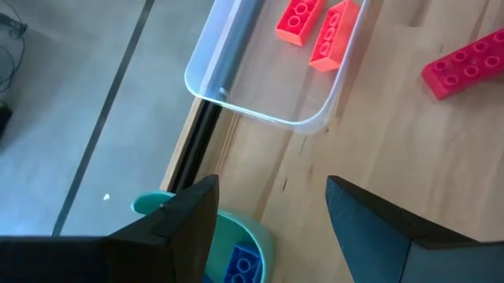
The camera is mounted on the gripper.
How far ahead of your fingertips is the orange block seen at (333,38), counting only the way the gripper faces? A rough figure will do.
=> 18 cm
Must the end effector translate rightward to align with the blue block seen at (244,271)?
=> no
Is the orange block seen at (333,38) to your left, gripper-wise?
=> no
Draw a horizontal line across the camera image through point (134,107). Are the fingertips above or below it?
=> below
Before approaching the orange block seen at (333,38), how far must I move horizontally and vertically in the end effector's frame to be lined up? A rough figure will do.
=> 7 cm right / 7 cm up
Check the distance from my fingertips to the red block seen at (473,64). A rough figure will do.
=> 23 cm
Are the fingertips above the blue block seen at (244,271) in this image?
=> yes
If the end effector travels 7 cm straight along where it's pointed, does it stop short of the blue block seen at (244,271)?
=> yes
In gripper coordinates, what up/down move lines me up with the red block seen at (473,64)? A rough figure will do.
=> 5 cm up
